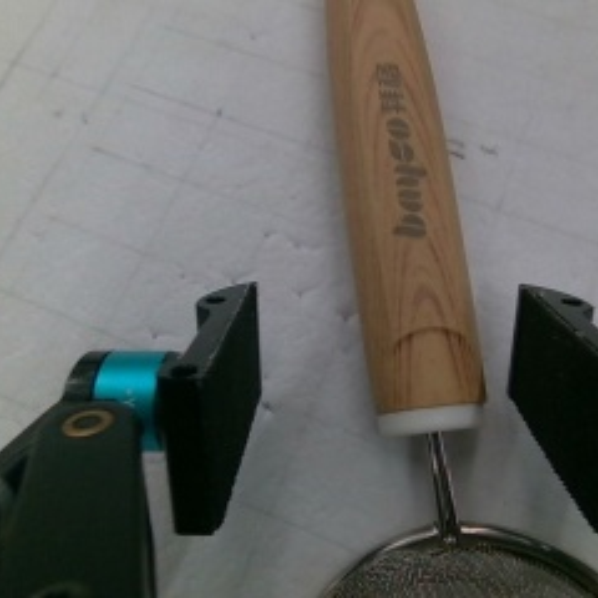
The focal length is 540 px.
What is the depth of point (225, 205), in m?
0.127
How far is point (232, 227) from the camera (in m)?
0.125
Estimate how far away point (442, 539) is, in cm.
10.1
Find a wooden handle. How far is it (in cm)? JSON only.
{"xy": [404, 230], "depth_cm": 10.3}
